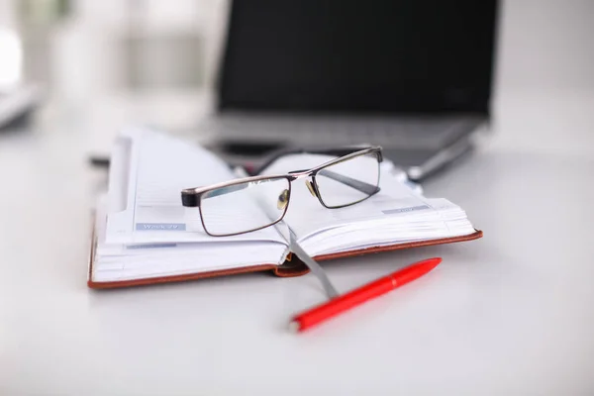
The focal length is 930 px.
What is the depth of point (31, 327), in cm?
58.5
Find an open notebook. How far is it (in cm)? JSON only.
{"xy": [192, 253], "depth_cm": 61.7}
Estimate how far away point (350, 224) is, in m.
0.64
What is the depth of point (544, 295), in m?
0.62
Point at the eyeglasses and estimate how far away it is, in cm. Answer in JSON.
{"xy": [276, 192], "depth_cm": 69.5}
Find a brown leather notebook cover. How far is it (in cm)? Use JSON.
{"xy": [274, 268], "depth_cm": 63.3}
